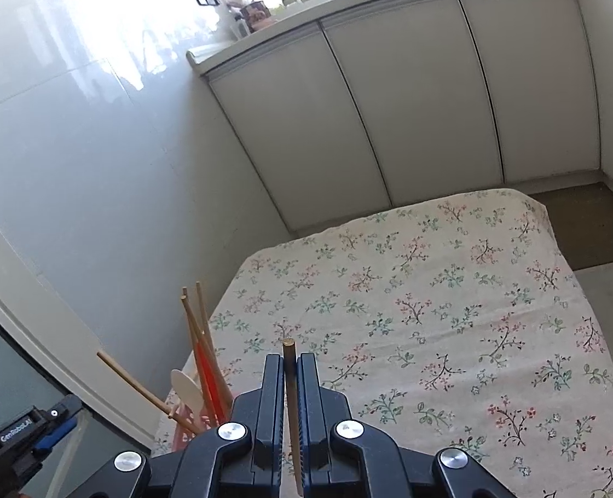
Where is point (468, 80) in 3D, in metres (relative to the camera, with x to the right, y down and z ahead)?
(0.467, -0.494, 0.799)

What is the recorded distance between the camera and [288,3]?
1.213 meters

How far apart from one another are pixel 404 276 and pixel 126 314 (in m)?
0.505

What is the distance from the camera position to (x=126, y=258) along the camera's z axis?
59.8 centimetres

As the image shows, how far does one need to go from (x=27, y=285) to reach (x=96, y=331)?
0.224 metres

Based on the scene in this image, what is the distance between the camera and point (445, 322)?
40.6 cm

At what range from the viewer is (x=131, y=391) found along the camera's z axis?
16.06 inches

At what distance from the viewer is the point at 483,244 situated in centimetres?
47.8

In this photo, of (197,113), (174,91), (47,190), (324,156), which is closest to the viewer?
(47,190)

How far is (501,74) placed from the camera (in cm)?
75.7

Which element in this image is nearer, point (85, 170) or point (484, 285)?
point (484, 285)

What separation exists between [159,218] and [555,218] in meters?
1.144

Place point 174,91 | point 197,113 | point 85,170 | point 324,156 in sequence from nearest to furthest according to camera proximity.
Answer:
1. point 85,170
2. point 174,91
3. point 197,113
4. point 324,156

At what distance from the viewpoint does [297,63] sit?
884 mm

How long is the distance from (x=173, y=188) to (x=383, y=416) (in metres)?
0.680

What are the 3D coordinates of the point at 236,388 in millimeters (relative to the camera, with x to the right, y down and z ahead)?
(-101, 202, 453)

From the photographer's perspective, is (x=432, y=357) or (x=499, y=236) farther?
(x=499, y=236)

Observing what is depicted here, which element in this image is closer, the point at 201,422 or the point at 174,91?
the point at 201,422

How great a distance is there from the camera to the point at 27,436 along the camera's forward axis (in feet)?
0.516

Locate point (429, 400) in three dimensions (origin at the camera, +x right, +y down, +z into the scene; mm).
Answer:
(138, 164, 327)

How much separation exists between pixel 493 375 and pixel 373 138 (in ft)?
2.704

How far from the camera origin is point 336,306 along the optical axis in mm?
513

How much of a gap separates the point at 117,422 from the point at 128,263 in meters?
0.330
